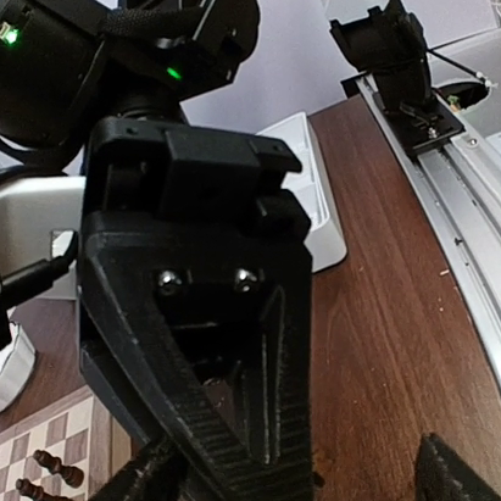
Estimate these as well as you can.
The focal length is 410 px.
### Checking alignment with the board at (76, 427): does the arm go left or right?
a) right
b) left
b

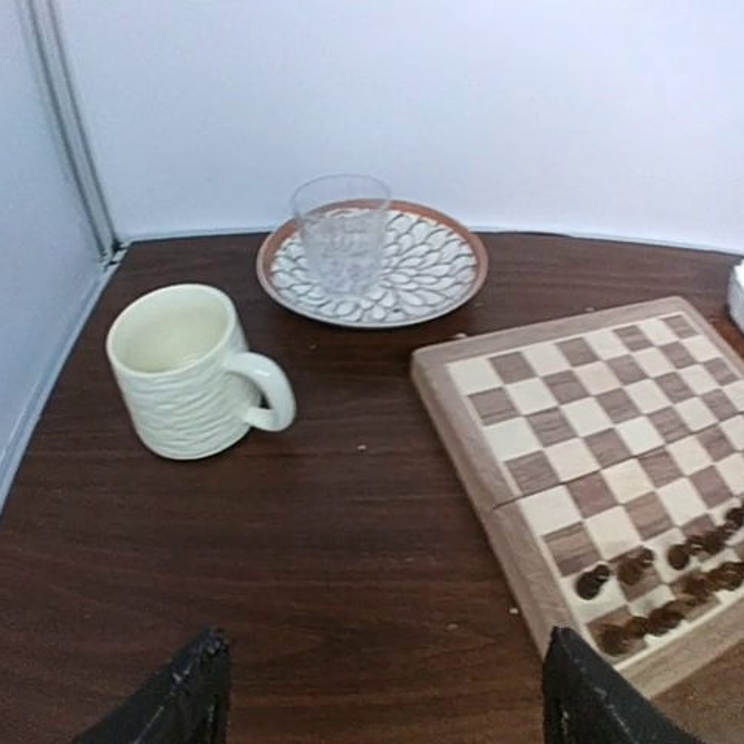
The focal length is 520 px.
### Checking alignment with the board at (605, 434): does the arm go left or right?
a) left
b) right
b

